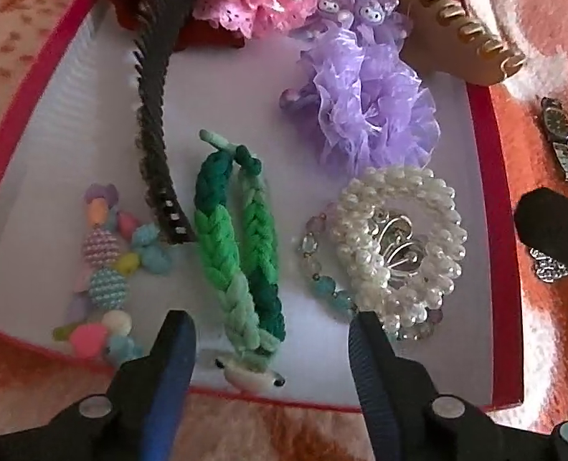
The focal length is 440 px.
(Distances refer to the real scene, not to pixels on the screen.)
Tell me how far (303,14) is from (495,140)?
0.12 m

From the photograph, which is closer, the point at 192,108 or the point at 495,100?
the point at 192,108

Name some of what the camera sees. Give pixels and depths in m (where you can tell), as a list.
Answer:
- wristwatch [561, 140]: 0.303 m
- red-rimmed tray [503, 257]: 0.184 m
- black comb [152, 96]: 0.165 m
- green braided bracelet [237, 234]
- pearl bracelet [400, 234]
- bead string [105, 270]

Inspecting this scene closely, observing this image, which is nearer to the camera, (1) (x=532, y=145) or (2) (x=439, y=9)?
(2) (x=439, y=9)

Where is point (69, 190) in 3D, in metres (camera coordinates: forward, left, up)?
(0.146, 0.077, 0.014)

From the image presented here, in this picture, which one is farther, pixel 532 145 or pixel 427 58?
pixel 532 145

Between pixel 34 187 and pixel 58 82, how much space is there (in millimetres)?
47

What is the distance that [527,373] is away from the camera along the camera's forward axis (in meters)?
0.19

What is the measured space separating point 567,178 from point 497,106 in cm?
8.0

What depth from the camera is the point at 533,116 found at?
1.015 feet

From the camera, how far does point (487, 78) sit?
20.5 centimetres

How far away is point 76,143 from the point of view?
154 millimetres

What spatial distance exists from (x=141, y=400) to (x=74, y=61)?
148mm

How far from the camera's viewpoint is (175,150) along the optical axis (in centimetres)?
16.8

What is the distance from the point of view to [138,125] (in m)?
0.16

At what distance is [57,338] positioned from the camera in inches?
4.77

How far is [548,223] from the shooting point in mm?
115

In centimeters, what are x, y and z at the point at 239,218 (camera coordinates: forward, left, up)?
(16.3, 1.6, 0.4)
